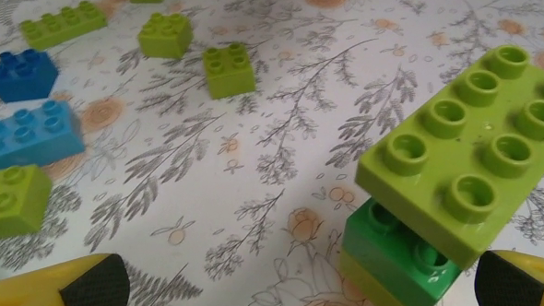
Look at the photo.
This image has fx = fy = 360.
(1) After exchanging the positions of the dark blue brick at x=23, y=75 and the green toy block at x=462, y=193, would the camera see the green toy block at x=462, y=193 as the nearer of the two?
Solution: No.
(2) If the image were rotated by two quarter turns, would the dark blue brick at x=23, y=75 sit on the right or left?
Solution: Right.
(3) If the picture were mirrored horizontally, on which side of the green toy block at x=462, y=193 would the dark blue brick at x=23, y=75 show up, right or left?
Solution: Right.
